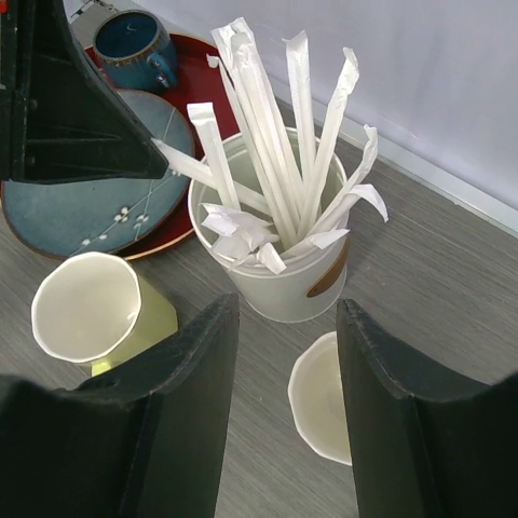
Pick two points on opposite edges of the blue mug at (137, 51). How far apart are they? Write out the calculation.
Actual span ≈ 8.5 cm
Edge pixels: (95, 51), (175, 51)
Span in pixels = 175 − 95 = 80 px
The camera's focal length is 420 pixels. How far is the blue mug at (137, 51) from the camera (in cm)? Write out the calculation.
Distance = focal length × actual span ÷ span in pixels = 420 × 8.5 ÷ 80 = 44.6 cm
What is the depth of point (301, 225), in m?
0.313
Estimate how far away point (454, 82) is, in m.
0.362
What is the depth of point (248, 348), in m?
0.393
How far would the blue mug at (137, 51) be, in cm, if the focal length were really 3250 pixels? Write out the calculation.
Distance = focal length × actual span ÷ span in pixels = 3250 × 8.5 ÷ 80 = 345.3 cm
